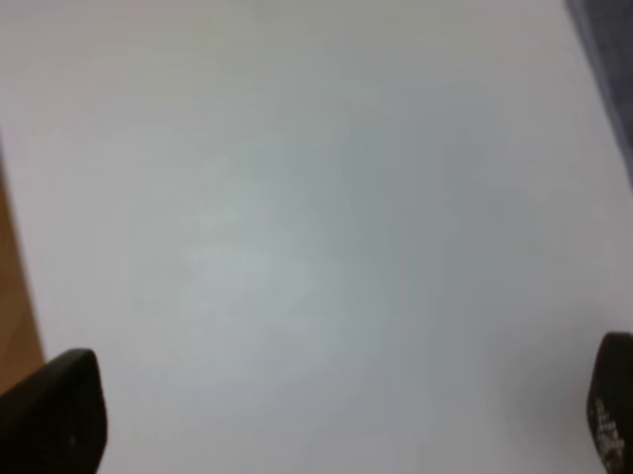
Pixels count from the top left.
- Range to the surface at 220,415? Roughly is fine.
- It's roughly 42 centimeters from the lens.
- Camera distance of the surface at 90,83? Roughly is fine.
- 47 centimeters.
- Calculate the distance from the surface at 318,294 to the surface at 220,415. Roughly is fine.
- Somewhere around 11 centimeters.
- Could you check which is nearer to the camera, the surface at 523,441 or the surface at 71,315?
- It looks like the surface at 523,441 is nearer.
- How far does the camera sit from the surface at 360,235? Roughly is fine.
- Looks like 41 centimeters.
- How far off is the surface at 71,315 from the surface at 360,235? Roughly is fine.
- The distance is about 22 centimeters.
